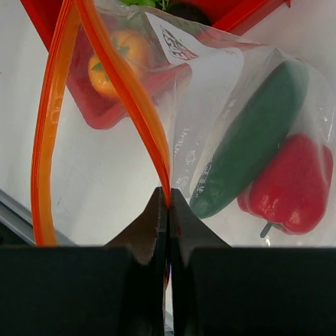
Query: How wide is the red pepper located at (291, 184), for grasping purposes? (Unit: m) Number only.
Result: 0.066
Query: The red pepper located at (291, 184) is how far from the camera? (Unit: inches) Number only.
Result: 10.5
